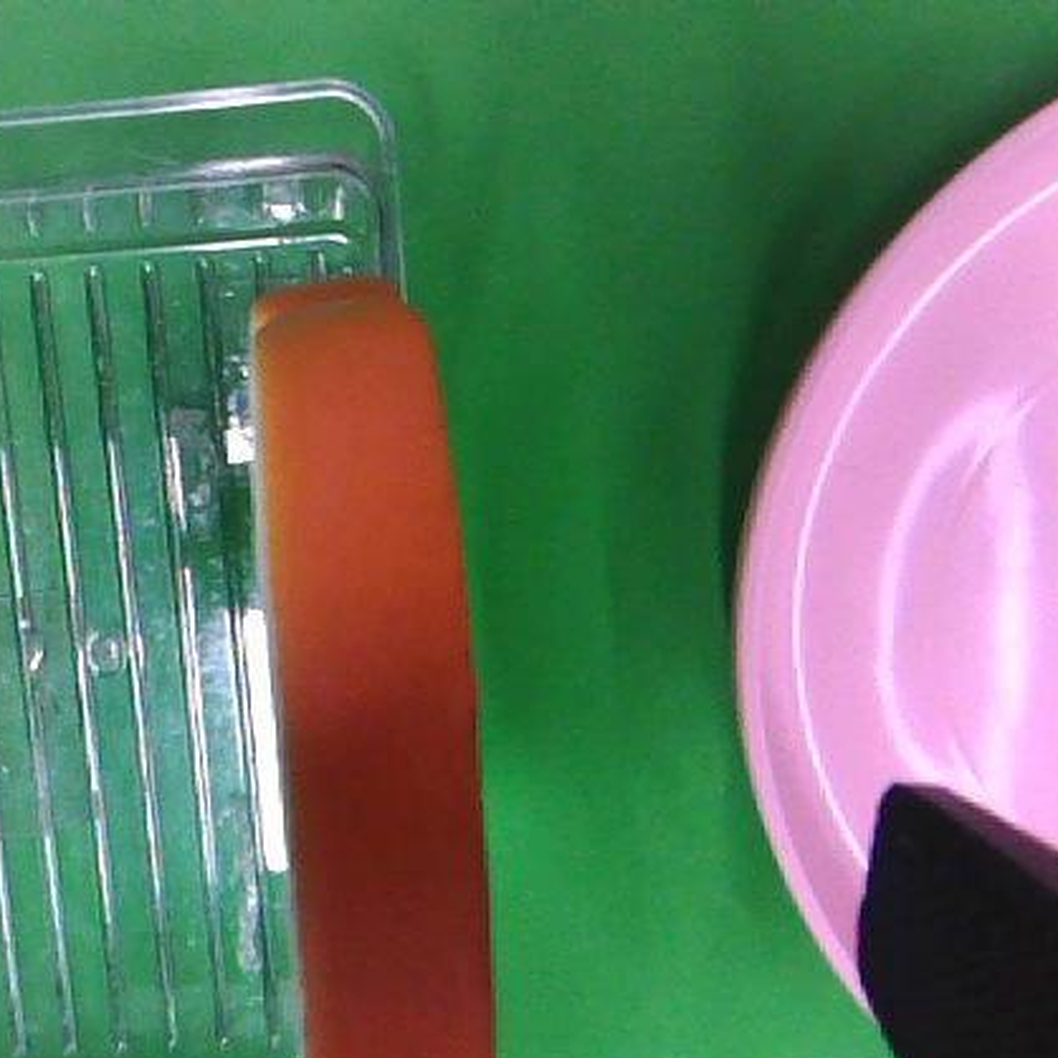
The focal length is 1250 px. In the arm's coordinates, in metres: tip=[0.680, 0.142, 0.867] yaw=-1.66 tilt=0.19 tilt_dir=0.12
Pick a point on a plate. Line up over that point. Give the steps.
Plate: pixel (960, 580)
Where the gripper would land: (361, 880)
Error right in the image: about 0.105 m
Error up in the image: about 0.010 m
Image right, in the arm's axes = (cos(yaw), sin(yaw)) = (cos(-1.66), sin(-1.66)) = (-0.089, -0.996)
Image up, in the arm's axes = (-sin(yaw), cos(yaw)) = (0.996, -0.089)
Move = error right * image right + error up * image up = 0.105 * (-0.089, -0.996) + 0.010 * (0.996, -0.089) = (0.001, -0.105) m
Goal = tip + move = (0.680, 0.142) + (0.001, -0.105) = (0.681, 0.037) m
Length of the move = sqrt(0.001^2 + (-0.105)^2) = 0.105 m
Already lined up (within 0.02 m)? 0.105 >= 0.02, so no
